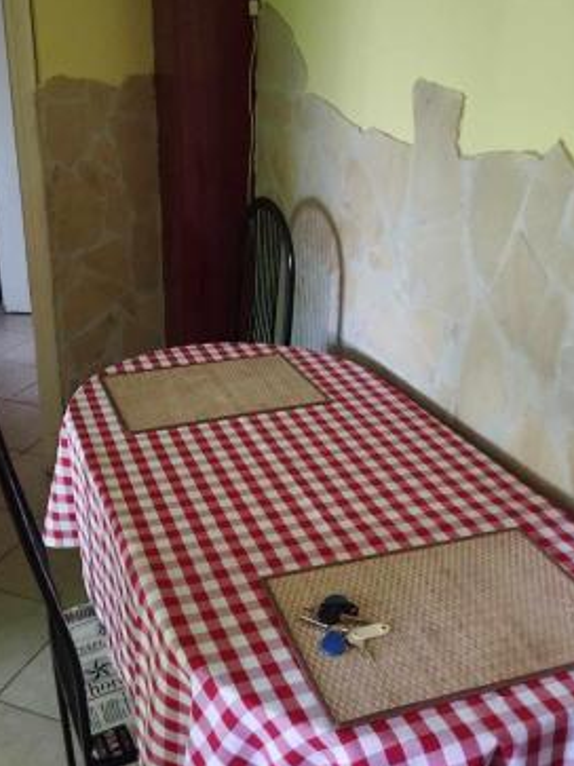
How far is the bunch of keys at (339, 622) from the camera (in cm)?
91.9
